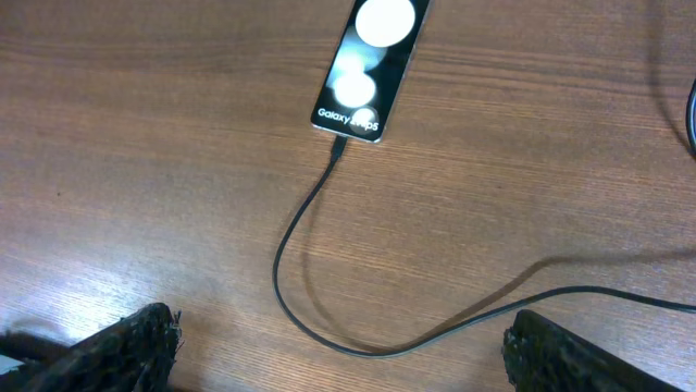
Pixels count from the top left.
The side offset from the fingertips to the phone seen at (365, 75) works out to 1.8 cm to the right.
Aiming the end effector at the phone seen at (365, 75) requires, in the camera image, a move up.
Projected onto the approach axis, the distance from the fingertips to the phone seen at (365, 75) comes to 27.6 cm.
